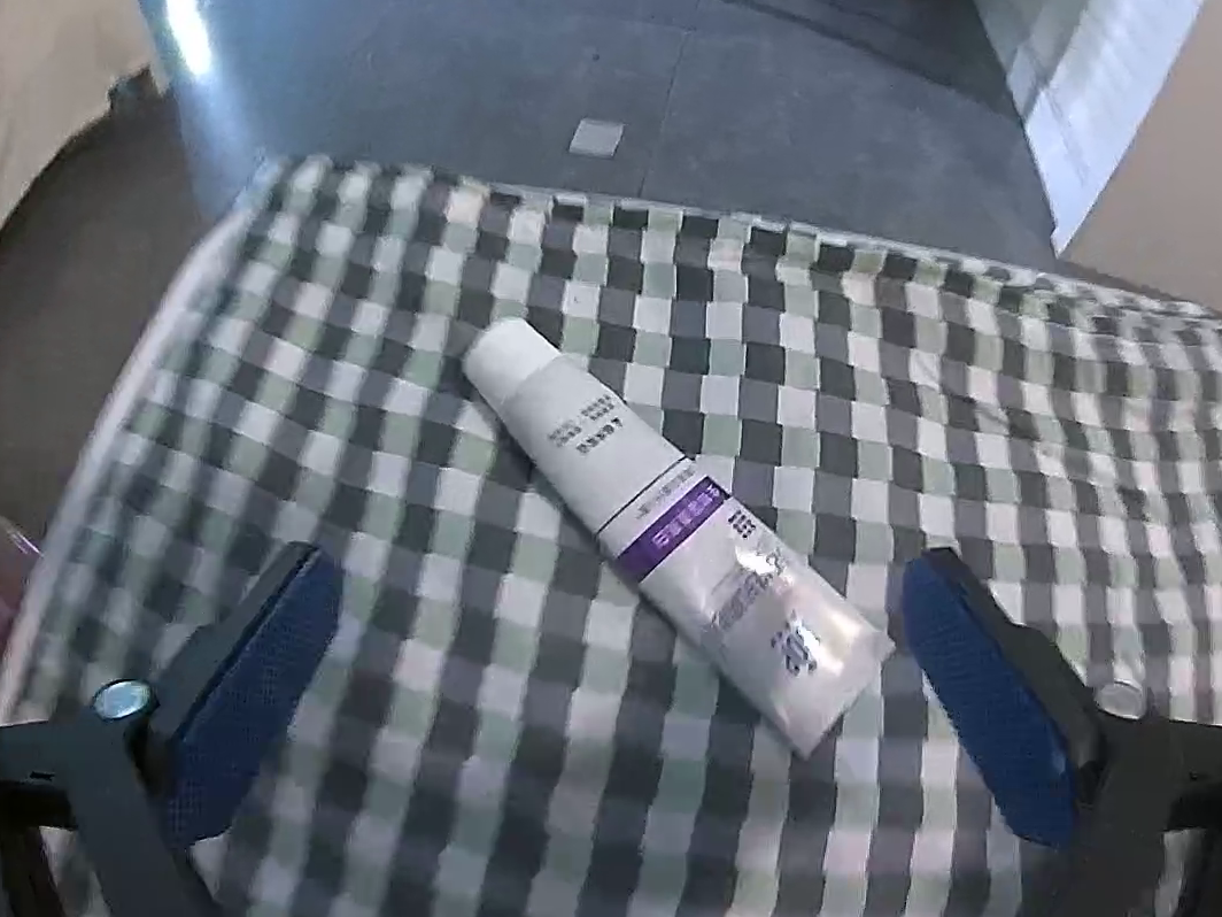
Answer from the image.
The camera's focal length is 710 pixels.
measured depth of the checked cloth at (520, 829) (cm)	12
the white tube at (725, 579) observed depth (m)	0.14
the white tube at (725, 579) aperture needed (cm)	3
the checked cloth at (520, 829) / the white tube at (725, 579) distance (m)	0.07
